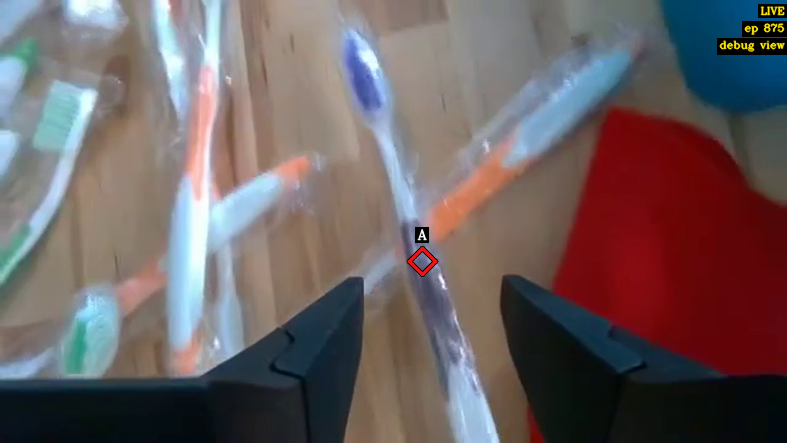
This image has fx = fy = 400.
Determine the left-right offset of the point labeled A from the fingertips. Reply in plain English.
It comes to 3 millimeters to the left.
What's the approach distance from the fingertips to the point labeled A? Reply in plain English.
Roughly 34 millimeters.
